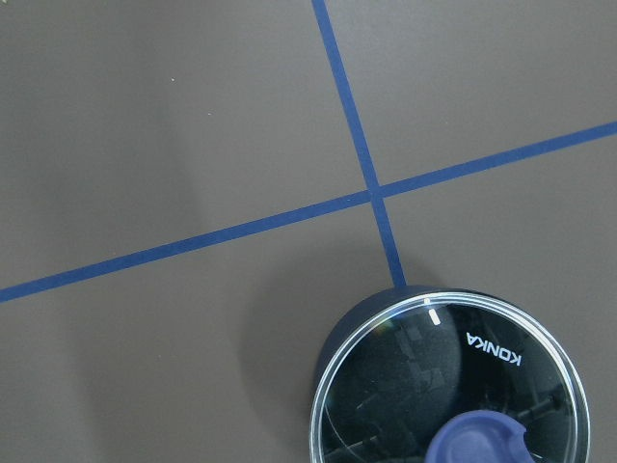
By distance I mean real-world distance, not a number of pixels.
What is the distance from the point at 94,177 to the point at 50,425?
20.1 cm

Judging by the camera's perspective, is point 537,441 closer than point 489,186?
Yes

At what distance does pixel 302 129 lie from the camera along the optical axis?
0.364 m

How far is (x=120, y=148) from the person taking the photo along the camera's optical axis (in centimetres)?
35.9

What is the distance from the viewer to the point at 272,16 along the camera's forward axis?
36.4 centimetres

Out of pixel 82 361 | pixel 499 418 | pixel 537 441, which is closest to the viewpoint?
pixel 499 418

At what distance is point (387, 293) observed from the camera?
1.144 ft

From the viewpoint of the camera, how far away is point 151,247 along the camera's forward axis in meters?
0.359

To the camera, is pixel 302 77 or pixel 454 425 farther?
pixel 302 77

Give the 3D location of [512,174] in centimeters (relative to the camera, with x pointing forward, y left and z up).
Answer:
(36.9, -16.8, 4.9)

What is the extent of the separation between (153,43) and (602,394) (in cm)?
46.6

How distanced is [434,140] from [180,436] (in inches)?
12.40

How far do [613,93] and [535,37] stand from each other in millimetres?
81

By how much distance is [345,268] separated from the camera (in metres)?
0.363

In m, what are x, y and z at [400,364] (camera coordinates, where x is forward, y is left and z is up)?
(0.352, -0.072, -0.103)

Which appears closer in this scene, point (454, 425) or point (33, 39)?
point (454, 425)

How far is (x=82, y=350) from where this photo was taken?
35.6 centimetres

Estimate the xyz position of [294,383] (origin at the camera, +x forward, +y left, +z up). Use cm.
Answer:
(36.1, 1.1, -12.1)

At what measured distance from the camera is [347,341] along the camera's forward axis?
0.274m

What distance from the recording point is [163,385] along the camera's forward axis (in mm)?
357

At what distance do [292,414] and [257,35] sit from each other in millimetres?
308

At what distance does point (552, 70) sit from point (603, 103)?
0.051 meters

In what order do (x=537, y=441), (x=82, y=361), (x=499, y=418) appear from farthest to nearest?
1. (x=82, y=361)
2. (x=537, y=441)
3. (x=499, y=418)
